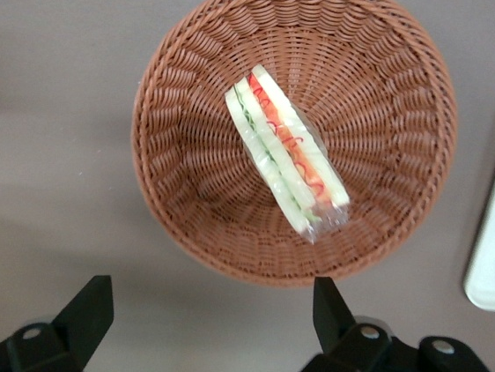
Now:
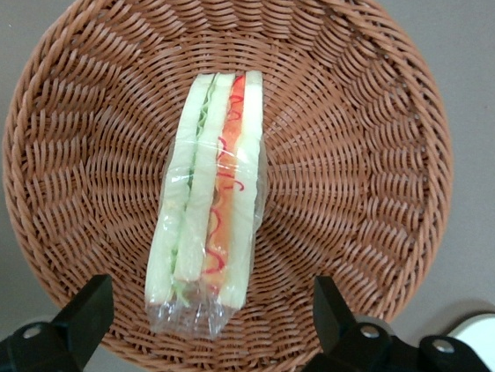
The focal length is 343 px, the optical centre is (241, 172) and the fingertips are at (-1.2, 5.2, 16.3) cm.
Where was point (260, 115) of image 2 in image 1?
[281, 92]
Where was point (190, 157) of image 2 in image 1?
[260, 144]
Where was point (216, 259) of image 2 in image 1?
[317, 186]
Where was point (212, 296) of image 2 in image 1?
[330, 205]
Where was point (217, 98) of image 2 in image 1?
[247, 99]
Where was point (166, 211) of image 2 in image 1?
[272, 182]
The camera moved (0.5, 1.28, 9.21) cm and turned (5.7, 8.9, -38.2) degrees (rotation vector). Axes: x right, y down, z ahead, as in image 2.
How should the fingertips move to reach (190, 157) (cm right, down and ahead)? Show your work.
Same point in image 1: (260, 144)
Lens distortion: small
With the camera's turn undone = (260, 144) rotated by (-5.7, -8.9, 38.2) degrees = (213, 176)
Parallax in x = 213 - 190 = 23 px
Pixels from centre = 213 - 241 = -28 px
Depth = (focal length · move right - pixels from centre · move ahead) / parallax = (343 · 0.5 - (-28) · 9.21) / 23 = (171.5 - (-257.88)) / 23 = 429.38 / 23 = 18.7 cm
Right of the camera = (x - centre x) · depth / focal length = (190 - 241) · 18.7 / 343 = -2.8 cm
Down from the camera = (y - centre y) · depth / focal length = (157 - 172) · 18.7 / 343 = -0.8 cm
Offset = (right, down, depth) - fingertips = (-2.8, -0.8, 18.7) - (-1.2, 5.2, 16.3) = (-1.6, -6.0, 2.4) cm
If I closed now, would that point be between the fingertips? no
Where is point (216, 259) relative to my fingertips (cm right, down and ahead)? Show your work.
Same point in image 1: (317, 186)
Lens distortion: small, but the parallax is too slight for a reliable depth
Estimated depth ≈ 16.2 cm
Right of the camera = (x - centre x) · depth / focal length = (216 - 241) · 16.2 / 343 = -1.2 cm
Down from the camera = (y - centre y) · depth / focal length = (259 - 172) · 16.2 / 343 = 4.1 cm
Offset = (right, down, depth) - fingertips = (-1.2, 4.1, 16.2) - (-1.2, 5.2, 16.3) = (0.0, -1.1, -0.1) cm
If I closed now, would that point be between the fingertips? maybe
